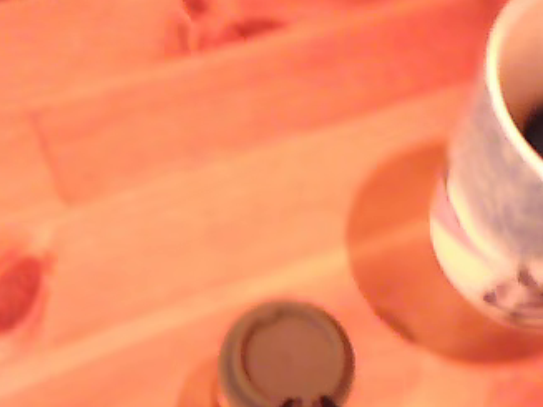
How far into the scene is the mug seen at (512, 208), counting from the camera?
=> About 0.197m.
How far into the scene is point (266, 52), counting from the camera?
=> About 0.293m.
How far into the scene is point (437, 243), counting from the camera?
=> About 0.250m.
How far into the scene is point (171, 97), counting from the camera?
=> About 0.279m.
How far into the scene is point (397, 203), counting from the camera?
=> About 0.265m.
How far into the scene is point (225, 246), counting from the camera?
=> About 0.251m.
